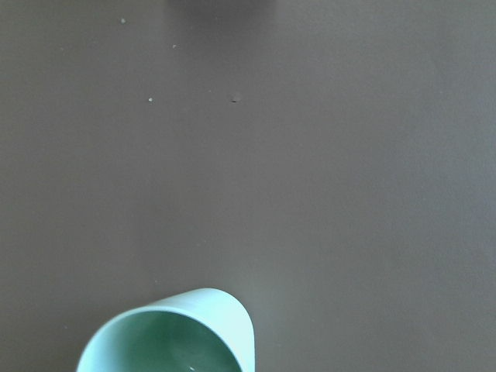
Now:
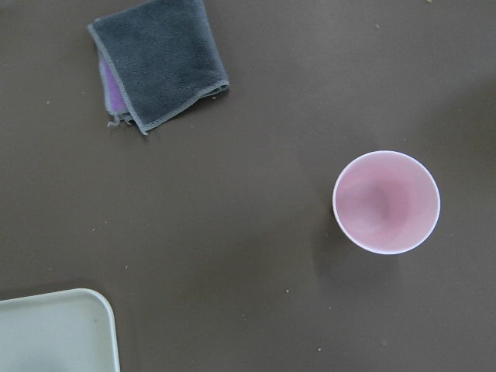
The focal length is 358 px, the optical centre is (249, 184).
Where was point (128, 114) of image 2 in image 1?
out of view
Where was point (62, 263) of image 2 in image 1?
out of view
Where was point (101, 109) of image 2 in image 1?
out of view
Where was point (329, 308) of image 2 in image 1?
[172, 46]
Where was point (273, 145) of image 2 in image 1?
out of view
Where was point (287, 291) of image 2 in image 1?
[121, 20]
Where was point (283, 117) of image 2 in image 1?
out of view
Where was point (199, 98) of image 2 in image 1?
out of view
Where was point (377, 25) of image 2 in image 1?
out of view
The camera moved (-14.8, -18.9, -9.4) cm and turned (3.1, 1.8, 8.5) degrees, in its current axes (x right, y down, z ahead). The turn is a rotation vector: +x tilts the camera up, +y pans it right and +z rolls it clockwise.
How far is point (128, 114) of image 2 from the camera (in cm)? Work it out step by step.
Same point in image 1: out of view, so can't triangulate
Depth ~ 37.3 cm
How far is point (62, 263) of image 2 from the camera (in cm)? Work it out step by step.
Same point in image 1: out of view, so can't triangulate
Depth ~ 37.5 cm
